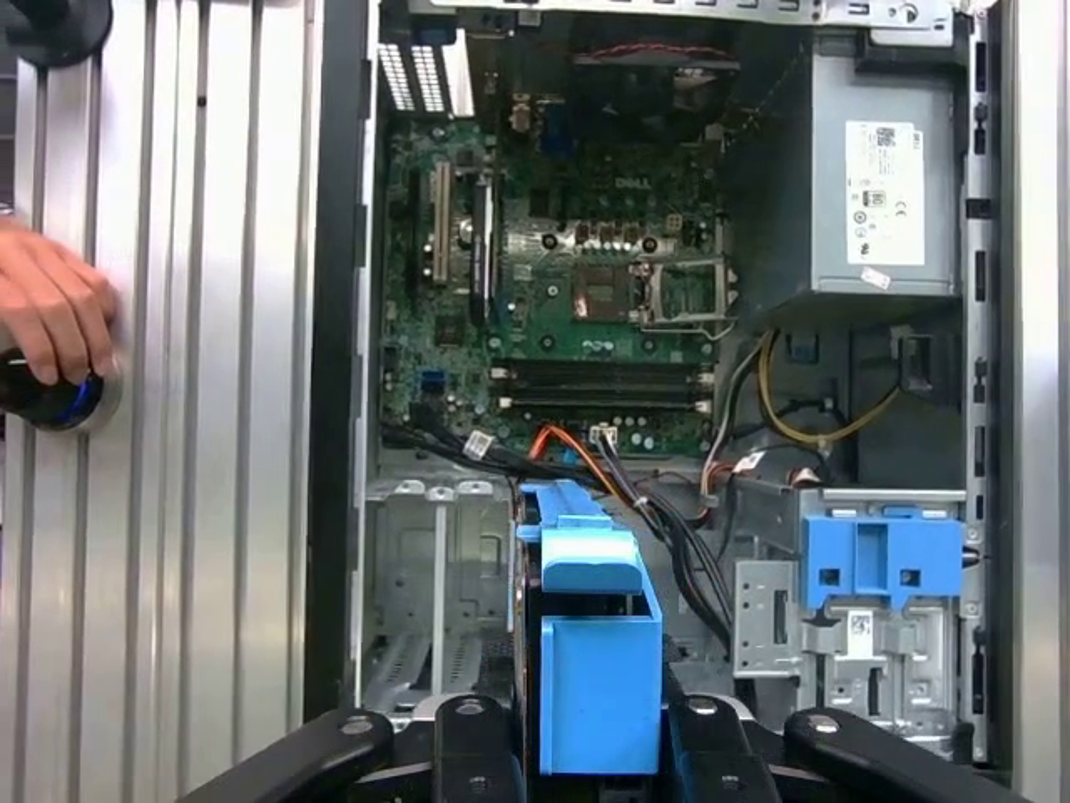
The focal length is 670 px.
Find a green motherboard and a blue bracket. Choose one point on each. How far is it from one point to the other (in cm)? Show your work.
Green motherboard: at (555, 280), depth: about 48.9 cm
Blue bracket: at (900, 556), depth: about 33.6 cm
Gap in the image plane: about 24.1 cm
Depth gap = 48.9 - 33.6 = 15.3 cm
Distance = sqrt(gap in the image plane^2 + depth gap^2) = sqrt(24.1^2 + 15.3^2) = 28.5 cm
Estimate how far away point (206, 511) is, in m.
0.494
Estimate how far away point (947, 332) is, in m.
0.370
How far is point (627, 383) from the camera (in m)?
0.479
